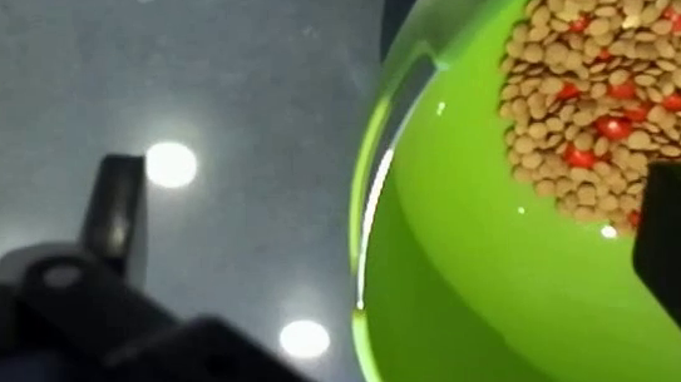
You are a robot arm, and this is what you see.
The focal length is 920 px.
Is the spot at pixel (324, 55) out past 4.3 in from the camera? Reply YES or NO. YES
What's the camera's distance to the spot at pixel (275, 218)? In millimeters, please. About 299 mm from the camera.
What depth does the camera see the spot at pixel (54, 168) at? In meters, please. 0.285 m from the camera.
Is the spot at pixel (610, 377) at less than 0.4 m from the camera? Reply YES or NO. YES
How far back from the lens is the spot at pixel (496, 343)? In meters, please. Estimated at 0.271 m.
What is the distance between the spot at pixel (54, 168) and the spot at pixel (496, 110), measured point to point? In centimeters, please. The distance is about 13.7 cm.
